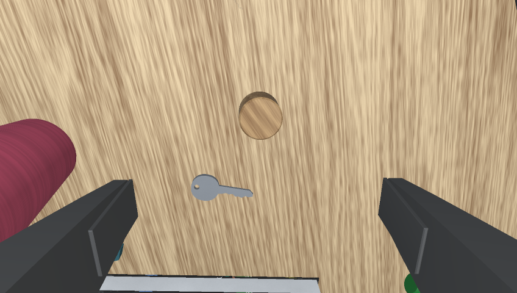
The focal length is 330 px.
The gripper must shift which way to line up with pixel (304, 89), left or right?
right
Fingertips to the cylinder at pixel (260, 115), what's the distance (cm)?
9.8
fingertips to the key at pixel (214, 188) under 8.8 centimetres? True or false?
false
